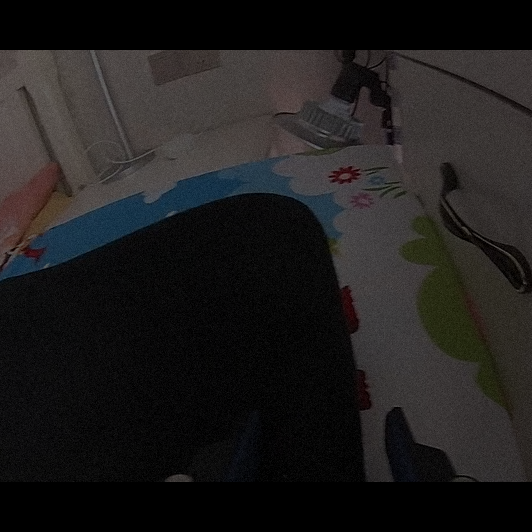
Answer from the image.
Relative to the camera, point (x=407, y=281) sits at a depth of 0.228 meters.
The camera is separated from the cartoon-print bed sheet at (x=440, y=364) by 0.173 meters.
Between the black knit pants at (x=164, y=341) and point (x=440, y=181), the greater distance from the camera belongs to point (x=440, y=181).
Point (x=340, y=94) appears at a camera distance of 0.533 meters.
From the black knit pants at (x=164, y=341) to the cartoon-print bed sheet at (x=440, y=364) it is 0.146 meters.
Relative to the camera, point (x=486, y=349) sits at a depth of 0.170 meters.
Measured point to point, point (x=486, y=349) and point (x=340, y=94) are 0.494 meters apart.
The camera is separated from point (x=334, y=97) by 0.541 meters.
